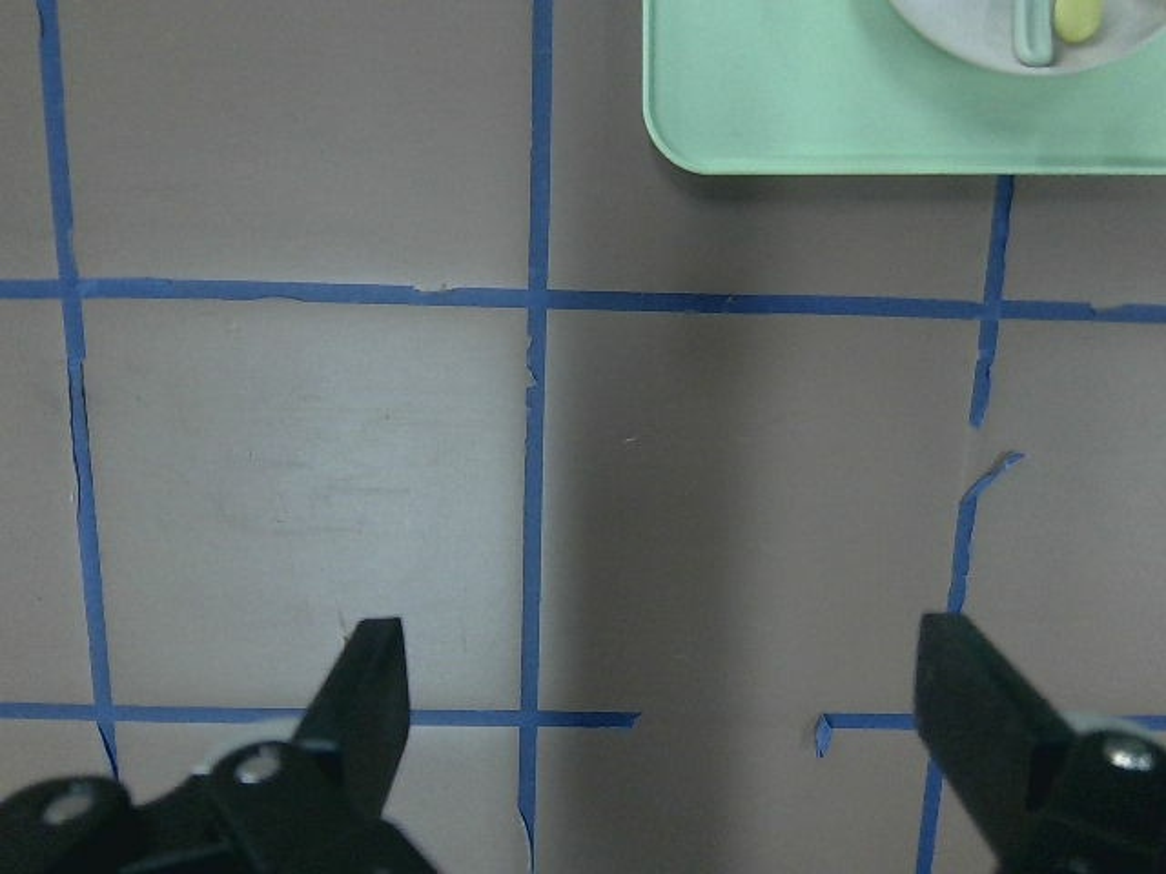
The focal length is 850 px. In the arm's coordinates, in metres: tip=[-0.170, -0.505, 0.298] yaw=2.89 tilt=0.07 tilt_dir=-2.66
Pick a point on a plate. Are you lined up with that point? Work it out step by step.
Plate: pixel (970, 28)
Where the gripper would land: (604, 417)
Offset right in the picture ≈ 0.181 m
Offset up in the picture ≈ 0.189 m
Picture right, in the arm's axes = (cos(yaw), sin(yaw)) = (cos(2.89), sin(2.89)) = (-0.969, 0.249)
Picture up, in the arm's axes = (-sin(yaw), cos(yaw)) = (-0.249, -0.969)
Move = offset right × picture right + offset up × picture up = 0.181 × (-0.969, 0.249) + 0.189 × (-0.249, -0.969) = (-0.222, -0.138) m
New position = tip + move = (-0.170, -0.505) + (-0.222, -0.138) = (-0.392, -0.643) m
Length of the move = √((-0.222)² + (-0.138)²) = 0.261 m
Lined up (within 0.02 m)? 0.261 ≥ 0.02, so no
